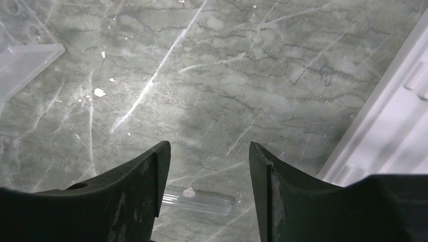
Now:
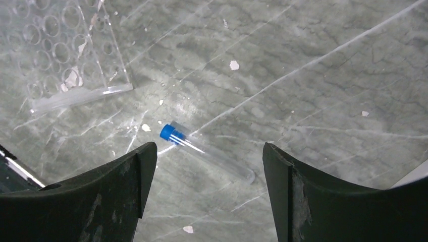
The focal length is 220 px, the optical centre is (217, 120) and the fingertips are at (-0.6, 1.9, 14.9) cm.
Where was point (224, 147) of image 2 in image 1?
[193, 82]
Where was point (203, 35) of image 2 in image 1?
out of view
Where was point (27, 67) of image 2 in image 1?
out of view
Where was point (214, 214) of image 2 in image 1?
[209, 165]
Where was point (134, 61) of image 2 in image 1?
[52, 14]
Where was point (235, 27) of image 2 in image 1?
out of view
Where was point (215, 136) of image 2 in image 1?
[178, 72]
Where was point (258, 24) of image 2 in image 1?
out of view
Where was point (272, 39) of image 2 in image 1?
out of view
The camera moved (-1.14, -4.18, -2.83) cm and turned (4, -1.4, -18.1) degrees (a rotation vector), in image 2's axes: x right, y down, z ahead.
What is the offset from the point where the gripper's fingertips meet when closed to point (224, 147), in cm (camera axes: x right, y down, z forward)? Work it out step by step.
In image 1: (193, 82)
Lens distortion: small
Without the rotation = (193, 82) rotated by (-4, 1.4, 18.1) degrees = (209, 93)
Shift in y = 93 − 147 = -54 px
Pixels from centre = 93 − 120 = -27 px
Depth = (focal length × move down − pixels from centre × move ahead) / shift = (220 × (-4.18) − (-27) × (-2.83)) / (-54) = (-919.6 − 76.41) / (-54) = -996.01 / (-54) = 18.4 cm
Right of the camera = (x − centre x) × depth / focal length = (224 − 217) × 18.4 / 220 = 0.6 cm
Down from the camera = (y − centre y) × depth / focal length = (147 − 120) × 18.4 / 220 = 2.3 cm
Offset = (right, down, depth) − fingertips = (0.6, 2.3, 18.4) − (-0.6, 1.9, 14.9) = (1.2, 0.4, 3.5) cm
Between the fingers? no
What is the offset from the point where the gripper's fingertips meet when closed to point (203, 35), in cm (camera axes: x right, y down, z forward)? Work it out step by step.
In image 1: out of view, so can't triangulate
Estimated depth ≈ 16.2 cm
Right of the camera = (x − centre x) × depth / focal length = (203 − 217) × 16.2 / 220 = -1.0 cm
Down from the camera = (y − centre y) × depth / focal length = (35 − 120) × 16.2 / 220 = -6.3 cm
Offset = (right, down, depth) − fingertips = (-1.0, -6.3, 16.2) − (-0.6, 1.9, 14.9) = (-0.4, -8.2, 1.3) cm
Between the fingers? no
